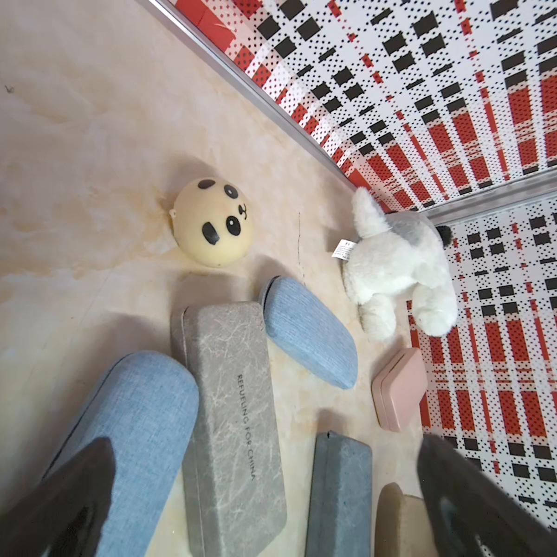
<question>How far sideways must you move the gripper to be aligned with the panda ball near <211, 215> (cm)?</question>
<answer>Left by 3.8 centimeters.</answer>
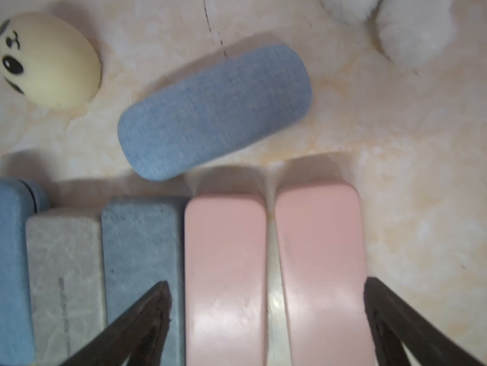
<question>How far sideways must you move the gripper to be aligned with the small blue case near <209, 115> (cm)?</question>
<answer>Left by 4.5 centimeters.</answer>
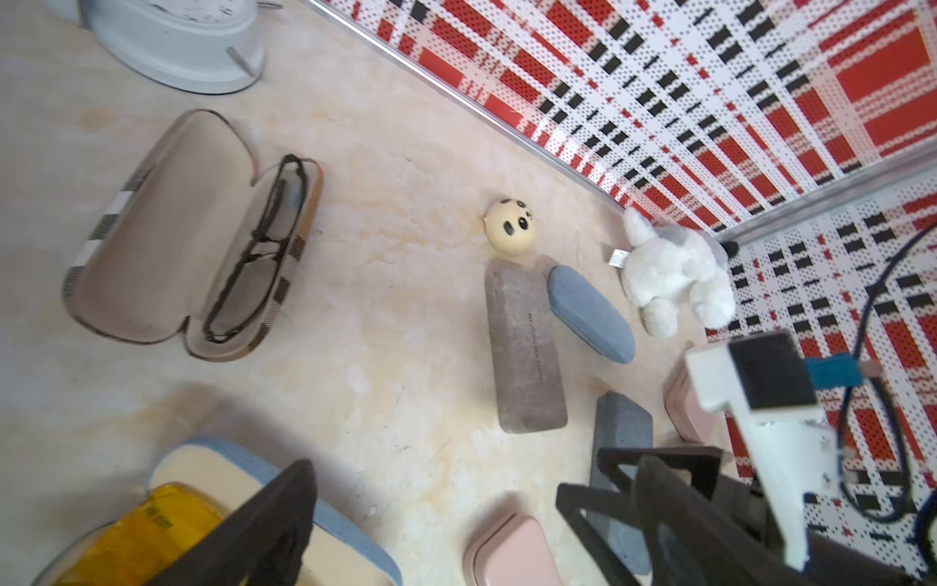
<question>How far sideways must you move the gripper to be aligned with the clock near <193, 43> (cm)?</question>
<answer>Left by 21.1 centimeters.</answer>
